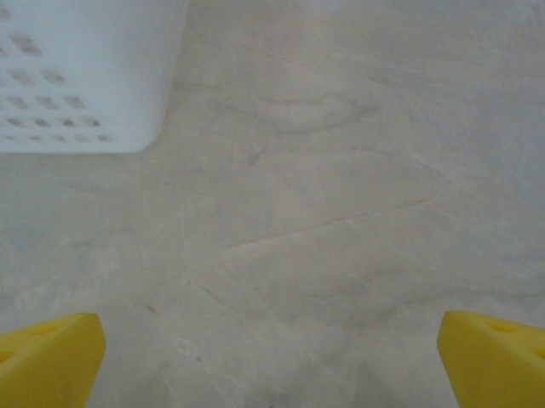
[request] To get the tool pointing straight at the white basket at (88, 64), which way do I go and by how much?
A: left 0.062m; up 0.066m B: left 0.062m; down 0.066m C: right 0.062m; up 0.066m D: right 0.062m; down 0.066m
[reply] A
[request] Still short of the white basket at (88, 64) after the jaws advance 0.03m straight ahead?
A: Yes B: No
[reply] A
